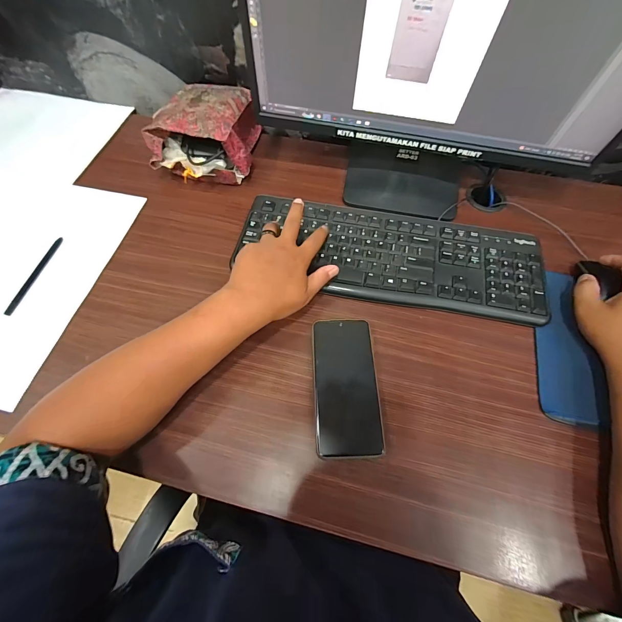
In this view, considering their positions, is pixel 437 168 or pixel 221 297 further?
pixel 437 168

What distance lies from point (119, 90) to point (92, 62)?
5.3cm

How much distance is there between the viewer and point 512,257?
1.385 feet

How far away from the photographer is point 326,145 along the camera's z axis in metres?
0.56

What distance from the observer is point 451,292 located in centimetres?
40.1

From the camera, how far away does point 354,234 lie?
1.458 ft

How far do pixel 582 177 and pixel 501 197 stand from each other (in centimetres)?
18.7

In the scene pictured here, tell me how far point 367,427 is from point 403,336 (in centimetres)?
12.9

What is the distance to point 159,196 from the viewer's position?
1.665 feet

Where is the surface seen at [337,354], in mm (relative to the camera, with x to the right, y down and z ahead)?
(33, 55, 371)

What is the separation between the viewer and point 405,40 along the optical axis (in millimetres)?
345

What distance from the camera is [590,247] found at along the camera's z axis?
0.49 metres

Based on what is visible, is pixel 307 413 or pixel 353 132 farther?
pixel 353 132

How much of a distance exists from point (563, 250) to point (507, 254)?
0.11 metres

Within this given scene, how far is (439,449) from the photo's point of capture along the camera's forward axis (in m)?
0.33

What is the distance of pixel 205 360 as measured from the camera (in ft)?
0.98

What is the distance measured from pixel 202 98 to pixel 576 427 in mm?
703

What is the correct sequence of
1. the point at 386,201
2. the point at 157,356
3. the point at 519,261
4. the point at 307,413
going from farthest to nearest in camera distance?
the point at 386,201, the point at 519,261, the point at 307,413, the point at 157,356

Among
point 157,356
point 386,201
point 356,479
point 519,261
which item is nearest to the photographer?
point 157,356

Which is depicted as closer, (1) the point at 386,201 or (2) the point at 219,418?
(2) the point at 219,418

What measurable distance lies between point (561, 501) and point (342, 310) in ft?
1.03

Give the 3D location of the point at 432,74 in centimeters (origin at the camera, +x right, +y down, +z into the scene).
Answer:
(15.2, -29.4, 36.8)

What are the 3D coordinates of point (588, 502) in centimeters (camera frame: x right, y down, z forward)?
(29.6, 20.4, 31.4)
